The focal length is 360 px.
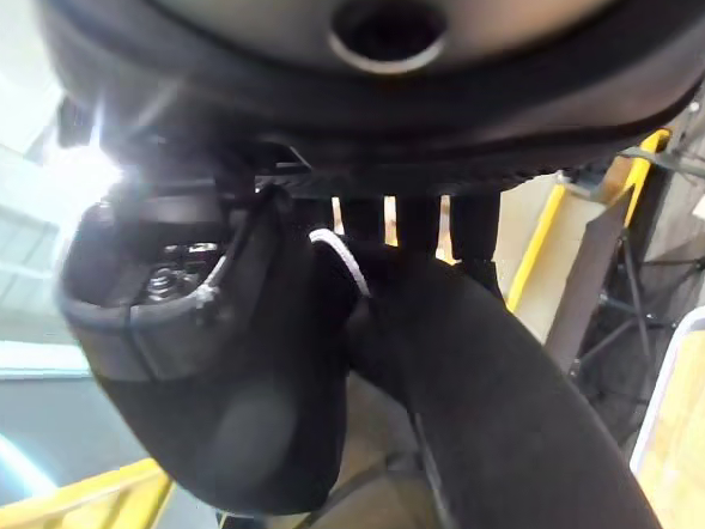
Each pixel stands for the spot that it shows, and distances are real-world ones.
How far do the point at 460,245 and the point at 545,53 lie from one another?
84 mm

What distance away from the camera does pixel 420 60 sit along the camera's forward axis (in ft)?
0.165

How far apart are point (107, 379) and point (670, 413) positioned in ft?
1.649

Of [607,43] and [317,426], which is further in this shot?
[317,426]

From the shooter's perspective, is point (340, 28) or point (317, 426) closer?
point (340, 28)

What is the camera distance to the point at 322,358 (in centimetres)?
7.6

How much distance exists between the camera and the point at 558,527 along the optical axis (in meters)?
0.049

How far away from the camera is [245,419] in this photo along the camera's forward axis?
0.219ft

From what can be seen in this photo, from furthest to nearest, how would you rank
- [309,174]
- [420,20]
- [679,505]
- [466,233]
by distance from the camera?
1. [679,505]
2. [466,233]
3. [309,174]
4. [420,20]

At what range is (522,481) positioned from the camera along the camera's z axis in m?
0.053

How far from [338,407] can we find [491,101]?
0.208ft

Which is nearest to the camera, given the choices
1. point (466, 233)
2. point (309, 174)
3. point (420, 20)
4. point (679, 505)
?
point (420, 20)

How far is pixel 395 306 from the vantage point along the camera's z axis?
7.6 cm

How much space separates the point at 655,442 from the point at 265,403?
478 mm

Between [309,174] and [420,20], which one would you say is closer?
[420,20]

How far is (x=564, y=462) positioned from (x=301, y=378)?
0.046m

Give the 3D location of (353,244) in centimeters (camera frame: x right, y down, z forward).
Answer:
(0.0, -0.5, 9.0)

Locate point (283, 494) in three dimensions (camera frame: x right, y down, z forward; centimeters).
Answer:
(-1.4, 4.8, 7.6)

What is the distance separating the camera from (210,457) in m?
0.067

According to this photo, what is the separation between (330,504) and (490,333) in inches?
1.97

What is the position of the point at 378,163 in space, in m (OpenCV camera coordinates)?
(0.005, -0.017, 0.062)

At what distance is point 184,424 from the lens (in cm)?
6.2

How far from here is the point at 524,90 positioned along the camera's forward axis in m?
0.051
